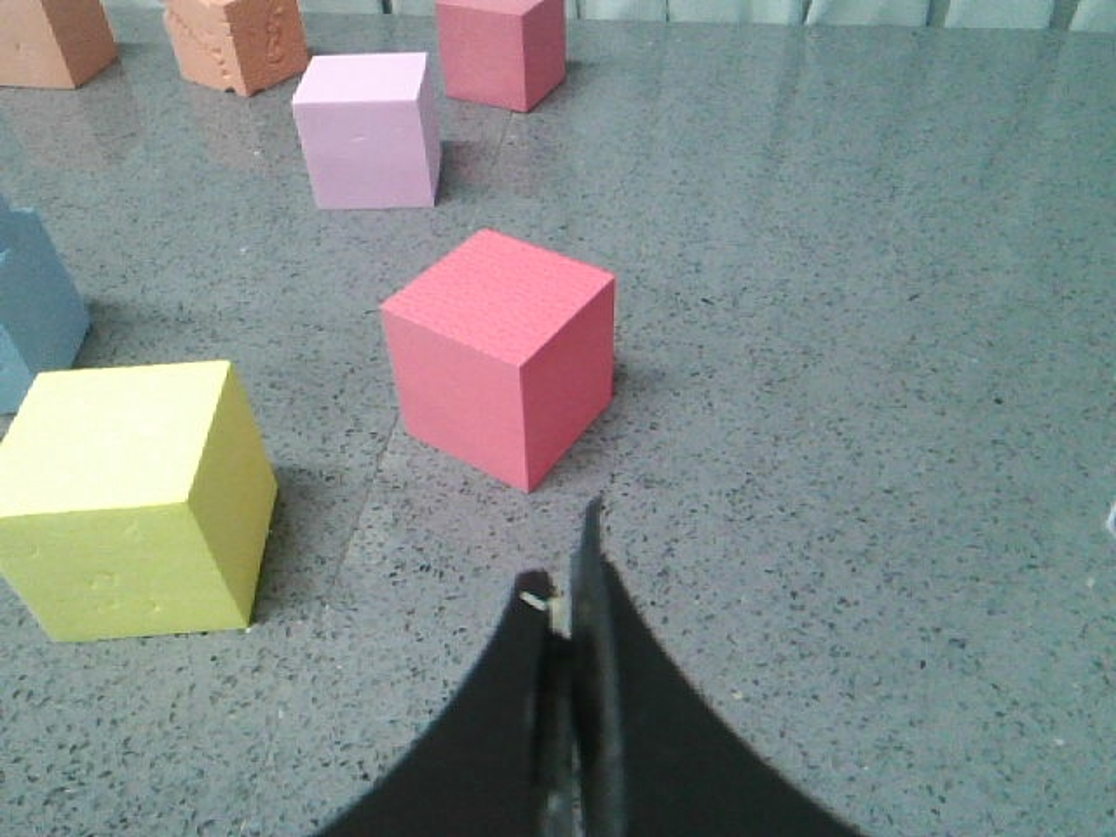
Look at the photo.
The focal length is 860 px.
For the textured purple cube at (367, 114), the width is 73 millimeters.
